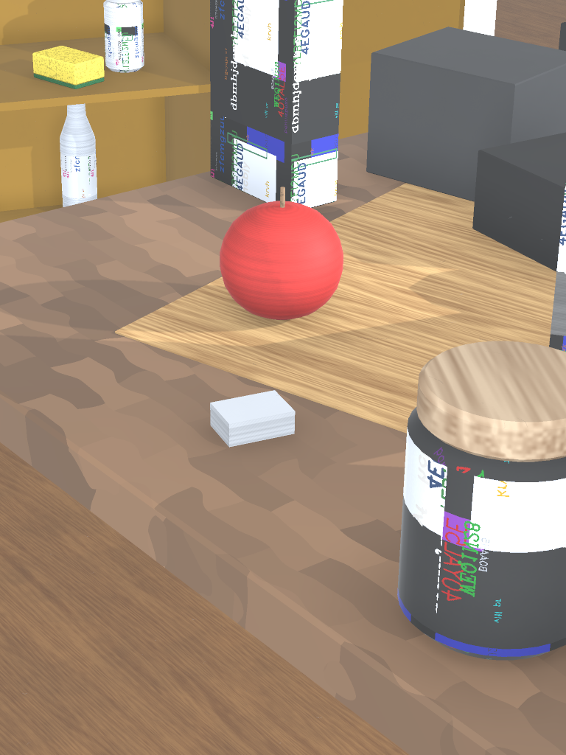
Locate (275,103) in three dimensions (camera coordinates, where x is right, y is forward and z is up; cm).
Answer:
(-0.4, 94.6, 16.0)

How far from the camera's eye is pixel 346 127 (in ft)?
7.905

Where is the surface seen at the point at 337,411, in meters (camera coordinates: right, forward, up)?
(0.025, 0.741, -0.015)

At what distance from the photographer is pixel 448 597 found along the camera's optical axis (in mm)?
563

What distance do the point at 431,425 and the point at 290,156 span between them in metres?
0.430

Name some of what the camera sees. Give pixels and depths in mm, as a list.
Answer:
- jar (487, 501): 540 mm

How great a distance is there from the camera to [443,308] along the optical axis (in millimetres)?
844

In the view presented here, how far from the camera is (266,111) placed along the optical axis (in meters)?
0.956

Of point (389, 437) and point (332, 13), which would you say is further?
point (332, 13)

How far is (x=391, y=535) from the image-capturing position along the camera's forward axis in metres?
0.647

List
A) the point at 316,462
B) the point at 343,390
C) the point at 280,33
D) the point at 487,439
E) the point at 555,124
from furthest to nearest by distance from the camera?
the point at 555,124
the point at 280,33
the point at 343,390
the point at 316,462
the point at 487,439

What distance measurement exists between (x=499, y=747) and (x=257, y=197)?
0.518 metres

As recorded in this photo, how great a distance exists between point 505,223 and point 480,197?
0.025m

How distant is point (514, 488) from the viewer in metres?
0.535

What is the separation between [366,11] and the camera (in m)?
2.316

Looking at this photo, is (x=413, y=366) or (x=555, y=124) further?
(x=555, y=124)

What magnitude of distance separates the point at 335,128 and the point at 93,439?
1.070ft

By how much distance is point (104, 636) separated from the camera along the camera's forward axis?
172.6 centimetres
